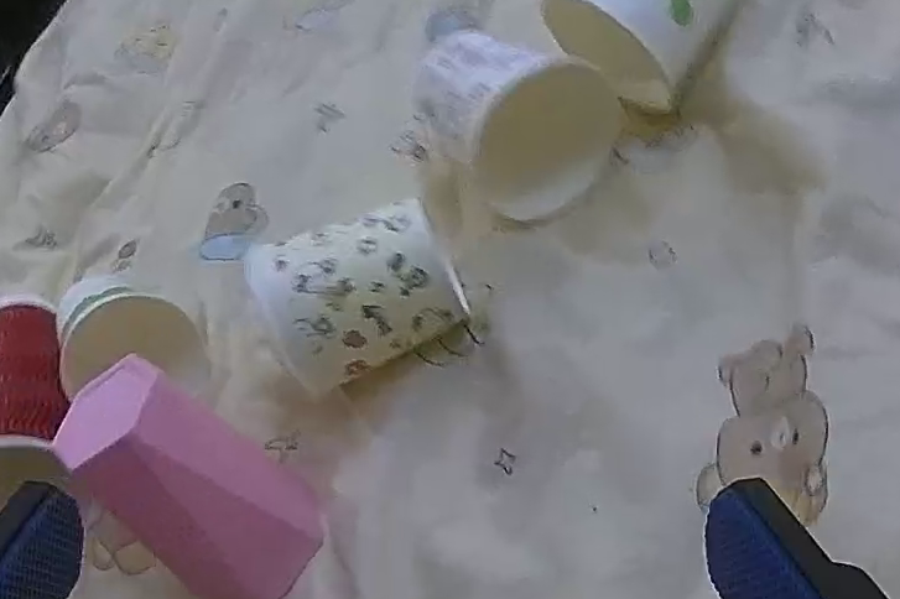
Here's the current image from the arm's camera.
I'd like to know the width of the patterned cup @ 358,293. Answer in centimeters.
7.1 cm

